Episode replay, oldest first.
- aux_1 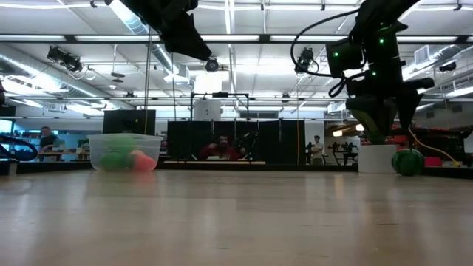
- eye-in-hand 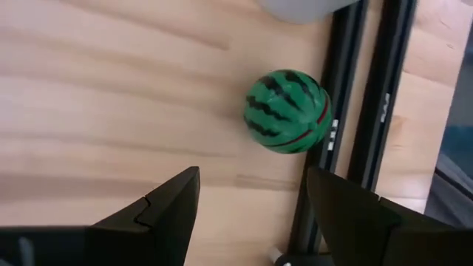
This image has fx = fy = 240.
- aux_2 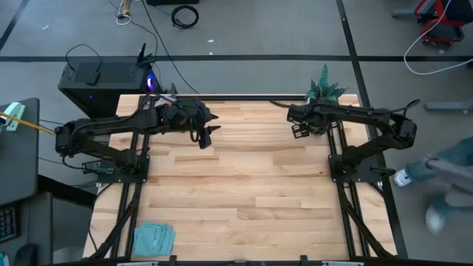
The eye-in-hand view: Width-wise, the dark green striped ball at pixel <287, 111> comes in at 0.060 meters.
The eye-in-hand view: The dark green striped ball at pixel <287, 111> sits 0.155 meters from the camera.
